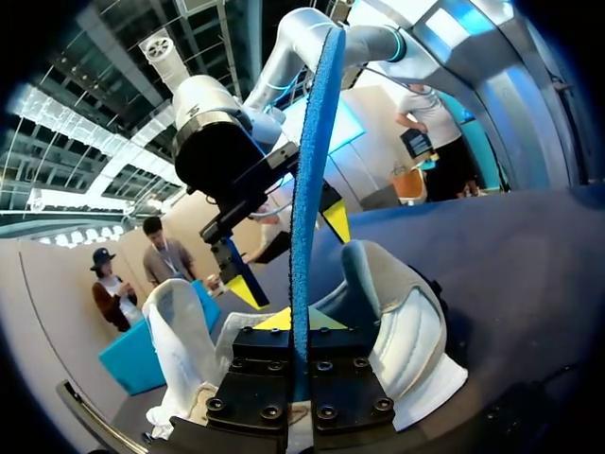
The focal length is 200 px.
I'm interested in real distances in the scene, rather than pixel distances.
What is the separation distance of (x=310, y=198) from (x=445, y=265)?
0.223 m

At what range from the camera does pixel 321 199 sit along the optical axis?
0.513 feet

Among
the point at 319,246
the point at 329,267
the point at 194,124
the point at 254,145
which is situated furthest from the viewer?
the point at 319,246

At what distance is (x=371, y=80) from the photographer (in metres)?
2.512

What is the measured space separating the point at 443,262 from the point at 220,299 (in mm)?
863

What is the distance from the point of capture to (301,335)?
0.260 feet

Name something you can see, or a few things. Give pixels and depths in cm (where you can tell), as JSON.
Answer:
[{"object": "shoe", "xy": [406, 323]}, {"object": "insole", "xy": [307, 181], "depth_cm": 6.7}]

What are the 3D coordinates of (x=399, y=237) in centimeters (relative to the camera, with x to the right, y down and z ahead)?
(19.1, 1.2, 35.6)

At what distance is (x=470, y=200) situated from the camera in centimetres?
27.3

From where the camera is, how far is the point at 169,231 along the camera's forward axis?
7.526 ft

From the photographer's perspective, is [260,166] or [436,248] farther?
[436,248]

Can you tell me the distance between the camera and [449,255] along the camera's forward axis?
0.206 metres

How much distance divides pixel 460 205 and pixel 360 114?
232.6cm

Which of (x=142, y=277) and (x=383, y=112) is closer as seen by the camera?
(x=142, y=277)

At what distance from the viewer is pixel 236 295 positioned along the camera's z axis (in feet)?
2.362

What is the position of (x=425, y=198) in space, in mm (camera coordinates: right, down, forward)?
(1107, -298, 1509)

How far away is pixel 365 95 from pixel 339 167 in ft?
4.212

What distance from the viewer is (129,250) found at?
69.49 inches
